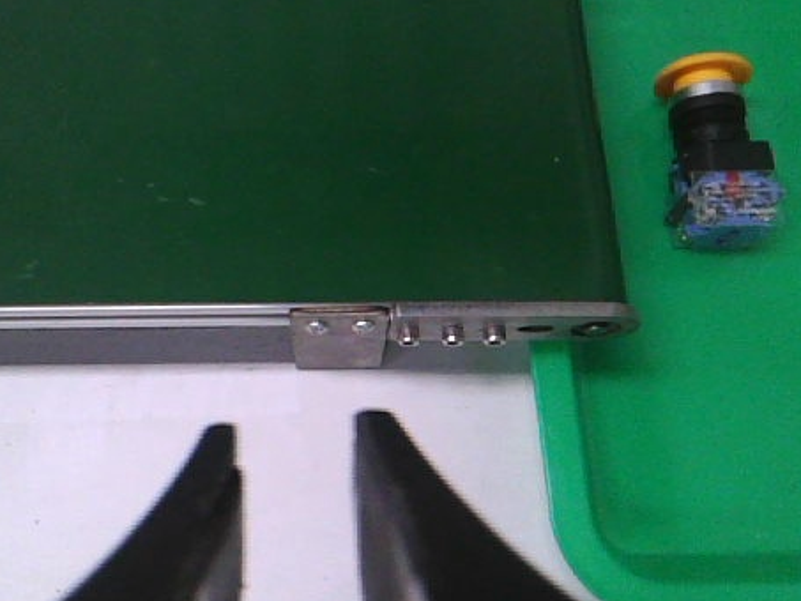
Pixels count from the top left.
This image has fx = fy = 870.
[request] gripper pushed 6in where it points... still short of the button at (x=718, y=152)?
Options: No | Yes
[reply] Yes
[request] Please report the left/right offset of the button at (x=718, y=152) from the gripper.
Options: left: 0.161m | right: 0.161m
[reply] right: 0.161m
